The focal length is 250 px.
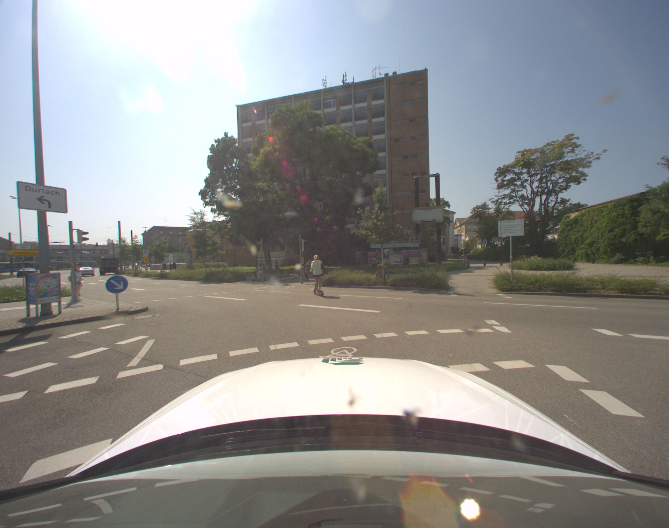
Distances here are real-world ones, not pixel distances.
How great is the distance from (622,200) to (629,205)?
2.73ft

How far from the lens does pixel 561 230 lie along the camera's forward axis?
29922mm

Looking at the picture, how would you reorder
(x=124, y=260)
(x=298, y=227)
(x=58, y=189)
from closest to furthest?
(x=58, y=189), (x=298, y=227), (x=124, y=260)

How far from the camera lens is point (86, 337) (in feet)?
17.9

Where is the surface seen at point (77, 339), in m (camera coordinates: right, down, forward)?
(-5.66, 1.65, 5.41)

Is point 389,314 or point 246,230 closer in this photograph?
point 389,314

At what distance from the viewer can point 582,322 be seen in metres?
5.98

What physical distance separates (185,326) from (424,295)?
9.11 meters

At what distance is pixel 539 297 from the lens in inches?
397

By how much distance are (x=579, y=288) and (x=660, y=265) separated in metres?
16.2

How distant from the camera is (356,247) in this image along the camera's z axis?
3307 cm

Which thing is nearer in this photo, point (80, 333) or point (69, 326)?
point (80, 333)

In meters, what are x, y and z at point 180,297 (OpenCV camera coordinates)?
(-7.65, 1.66, 12.06)

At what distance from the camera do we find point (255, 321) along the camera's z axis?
6660mm

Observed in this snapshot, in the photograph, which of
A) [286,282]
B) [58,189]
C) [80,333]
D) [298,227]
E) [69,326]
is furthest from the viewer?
[298,227]

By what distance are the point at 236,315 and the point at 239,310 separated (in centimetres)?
105

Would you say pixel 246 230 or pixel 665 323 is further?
pixel 246 230

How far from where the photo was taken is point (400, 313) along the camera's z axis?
743 centimetres

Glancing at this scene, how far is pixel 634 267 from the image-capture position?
1903 centimetres

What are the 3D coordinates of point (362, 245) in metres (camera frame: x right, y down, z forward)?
(3.12, -2.29, 33.27)

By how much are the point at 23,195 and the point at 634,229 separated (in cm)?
3755

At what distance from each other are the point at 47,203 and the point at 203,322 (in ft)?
20.0

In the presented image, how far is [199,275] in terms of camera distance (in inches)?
954
